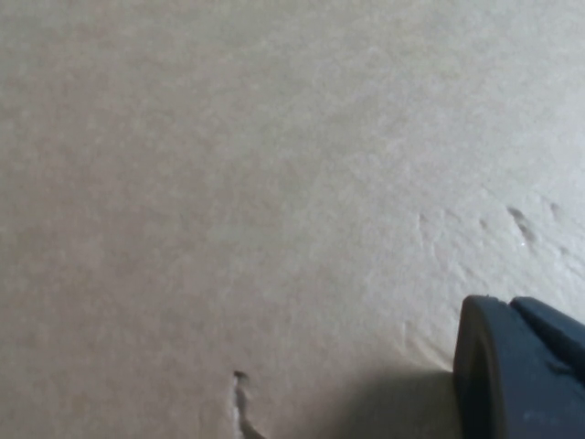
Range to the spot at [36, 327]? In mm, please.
That's 113 mm.
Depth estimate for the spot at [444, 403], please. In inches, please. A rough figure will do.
The camera is 5 in from the spot at [444, 403].
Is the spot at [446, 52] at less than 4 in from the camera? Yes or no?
no
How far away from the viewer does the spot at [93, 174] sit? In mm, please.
About 137 mm.
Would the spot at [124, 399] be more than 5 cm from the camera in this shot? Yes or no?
yes
